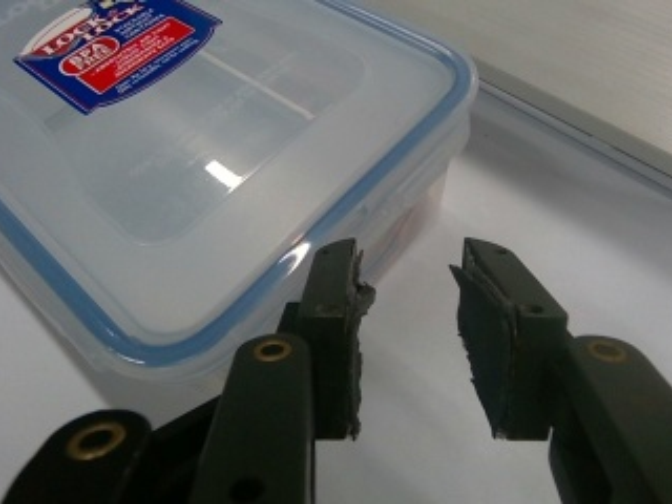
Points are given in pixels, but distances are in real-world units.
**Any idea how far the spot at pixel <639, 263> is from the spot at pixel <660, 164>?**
The direct distance between the spot at pixel <639, 263> and the spot at pixel <660, 164> works out to 0.043 m.

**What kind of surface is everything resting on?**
A plain white surface

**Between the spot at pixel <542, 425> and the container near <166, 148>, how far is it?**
The spot at pixel <542, 425> lies at a distance from the container near <166, 148> of about 0.116 m.

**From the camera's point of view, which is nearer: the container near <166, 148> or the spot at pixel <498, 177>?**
Between the container near <166, 148> and the spot at pixel <498, 177>, the one more in the foreground is the container near <166, 148>.

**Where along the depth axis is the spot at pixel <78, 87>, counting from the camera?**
The camera sees the spot at pixel <78, 87> at a depth of 0.144 m.

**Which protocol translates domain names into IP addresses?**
DNS

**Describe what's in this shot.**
A clear plastic Lock & Lock container with a lid sits on a white surface, with two black gripper fingers in front of it.

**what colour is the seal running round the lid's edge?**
The seal is blue.

